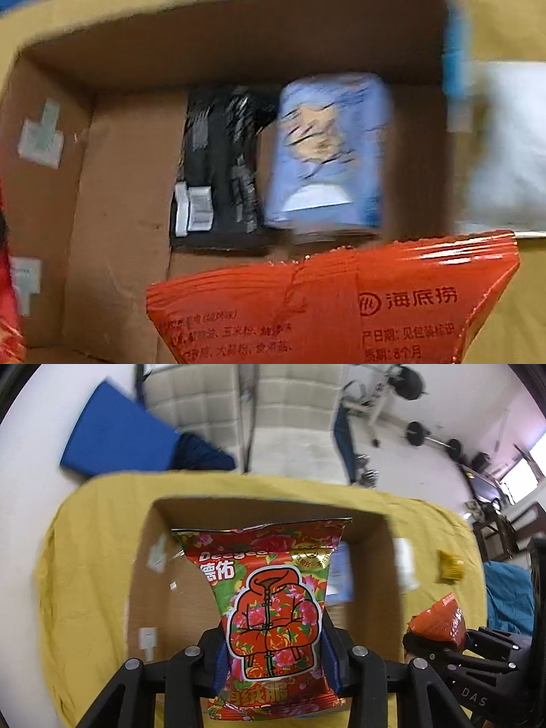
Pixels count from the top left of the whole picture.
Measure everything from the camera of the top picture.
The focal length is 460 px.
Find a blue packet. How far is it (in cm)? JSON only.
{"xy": [327, 158], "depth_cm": 28.4}
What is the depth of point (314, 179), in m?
0.285
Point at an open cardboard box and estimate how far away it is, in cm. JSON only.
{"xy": [97, 195], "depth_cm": 37.7}
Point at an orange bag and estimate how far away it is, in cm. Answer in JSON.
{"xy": [335, 358], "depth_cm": 7.7}
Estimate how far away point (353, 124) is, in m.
0.277
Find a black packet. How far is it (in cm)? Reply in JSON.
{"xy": [220, 164], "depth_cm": 32.2}
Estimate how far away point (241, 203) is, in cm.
32.0
